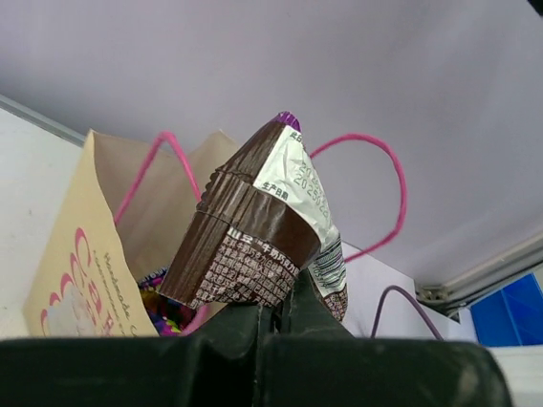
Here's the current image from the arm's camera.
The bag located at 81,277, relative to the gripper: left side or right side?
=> left
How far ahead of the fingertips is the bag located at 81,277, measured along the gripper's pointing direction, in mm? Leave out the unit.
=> 48
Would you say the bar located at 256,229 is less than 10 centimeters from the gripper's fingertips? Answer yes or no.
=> Yes.
